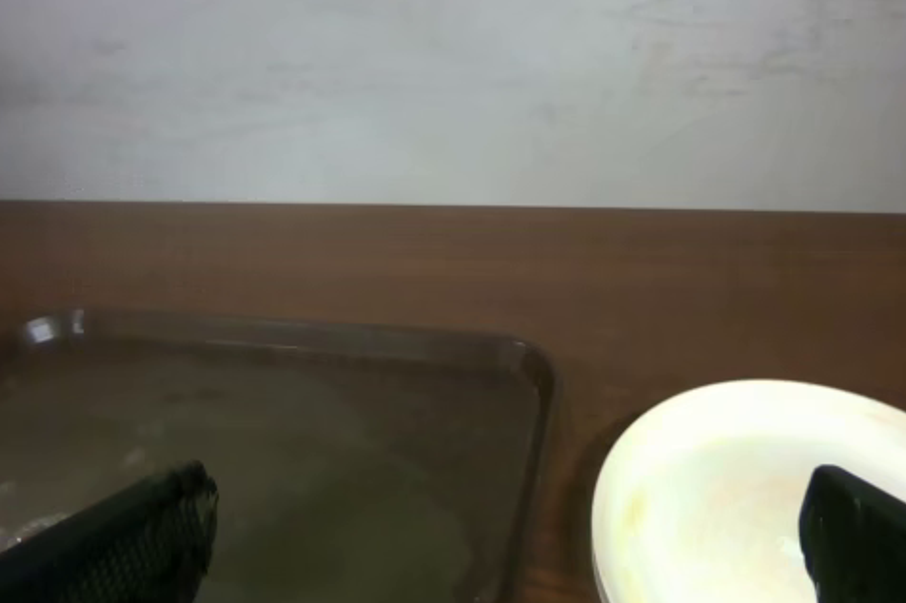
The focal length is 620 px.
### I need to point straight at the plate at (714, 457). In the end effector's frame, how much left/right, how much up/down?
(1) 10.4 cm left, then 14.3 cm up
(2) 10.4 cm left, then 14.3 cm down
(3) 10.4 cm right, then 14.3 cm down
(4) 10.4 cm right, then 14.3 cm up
3

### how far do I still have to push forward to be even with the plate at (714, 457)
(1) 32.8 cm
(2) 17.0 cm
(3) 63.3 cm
2

